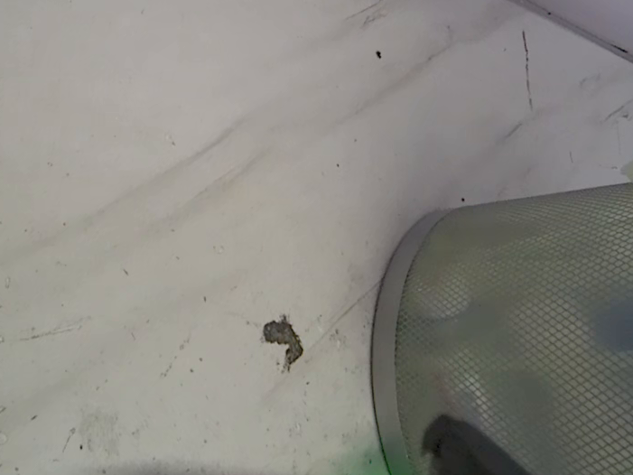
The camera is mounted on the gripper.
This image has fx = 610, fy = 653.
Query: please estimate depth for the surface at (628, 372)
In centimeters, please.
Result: The camera is 34.5 cm from the surface at (628, 372).
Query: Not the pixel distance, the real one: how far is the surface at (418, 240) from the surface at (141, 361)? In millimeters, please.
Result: ~218 mm
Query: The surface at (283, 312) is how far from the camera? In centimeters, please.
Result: 36.9 cm or so.
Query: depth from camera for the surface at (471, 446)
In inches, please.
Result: The camera is 4.1 in from the surface at (471, 446).
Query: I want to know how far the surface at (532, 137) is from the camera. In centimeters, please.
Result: Depth: 59.9 cm.
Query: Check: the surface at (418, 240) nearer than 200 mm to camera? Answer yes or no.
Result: No.
